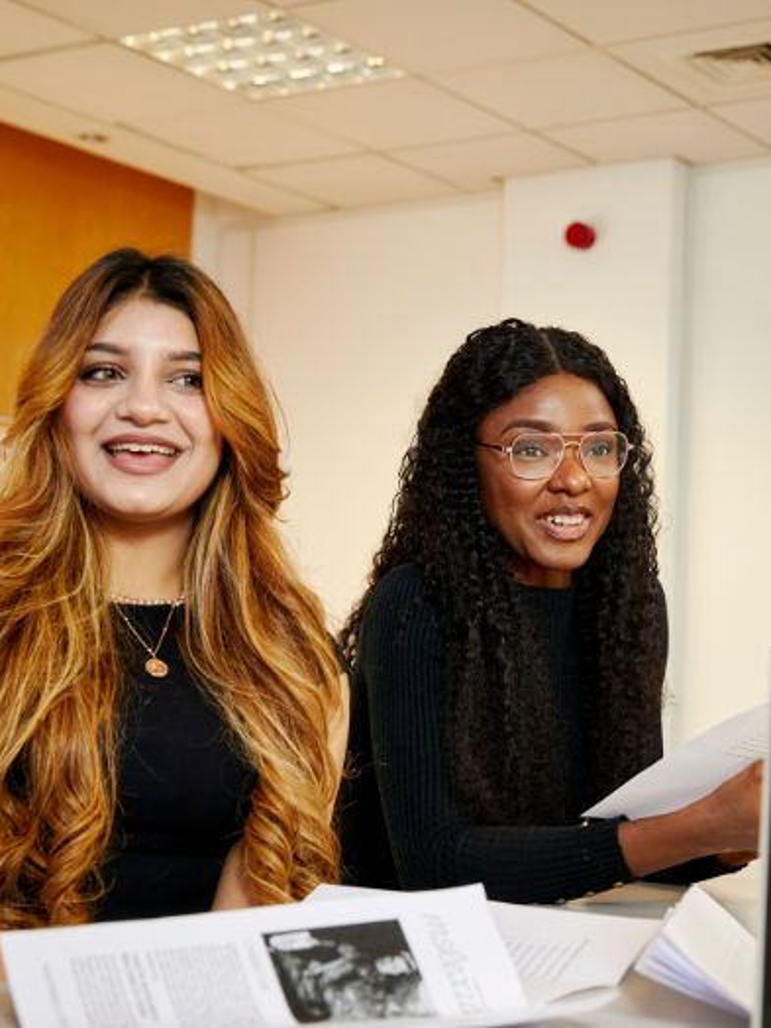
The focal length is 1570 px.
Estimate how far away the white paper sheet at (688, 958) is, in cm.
126.1
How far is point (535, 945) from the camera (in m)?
1.395
